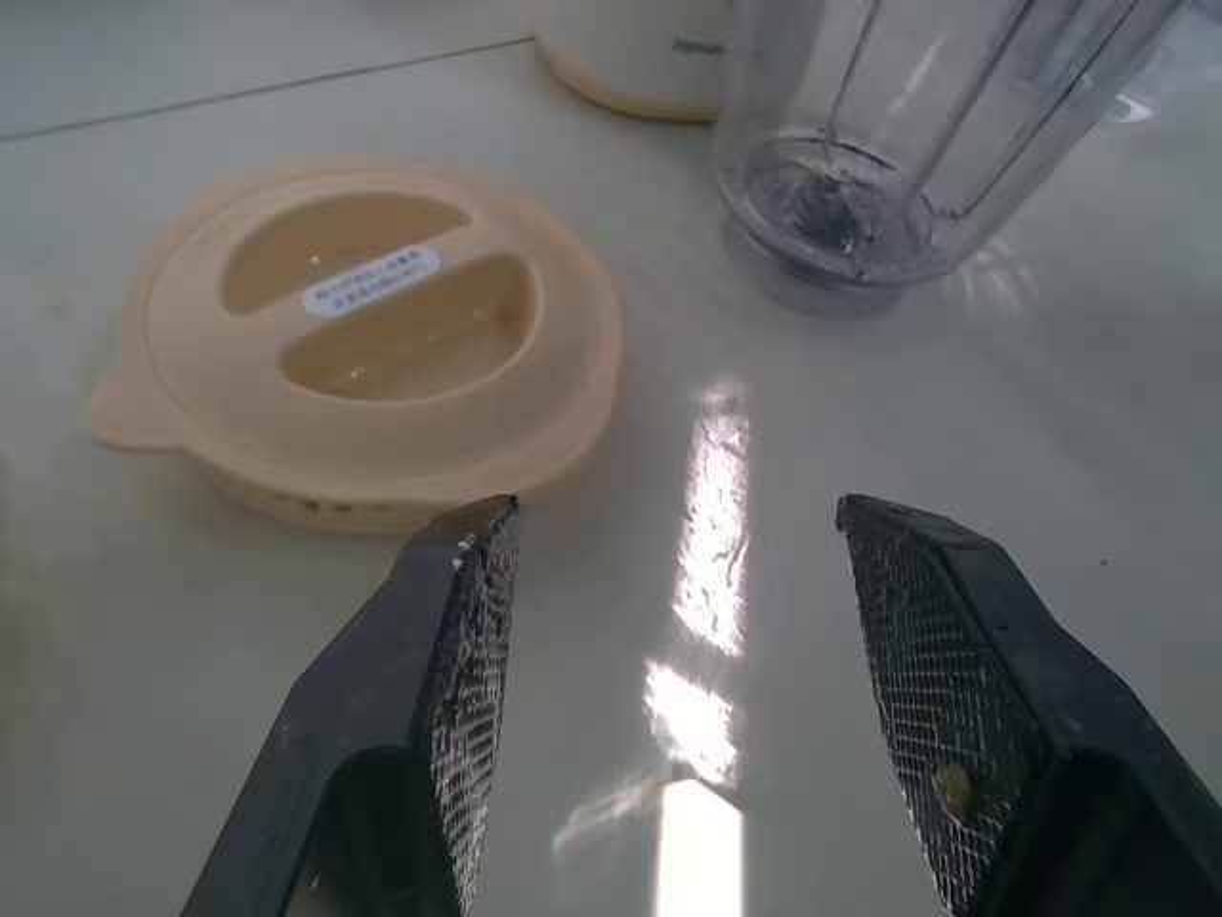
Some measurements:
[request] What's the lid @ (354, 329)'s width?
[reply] 13.2 cm
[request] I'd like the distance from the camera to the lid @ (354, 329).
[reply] 20.3 cm
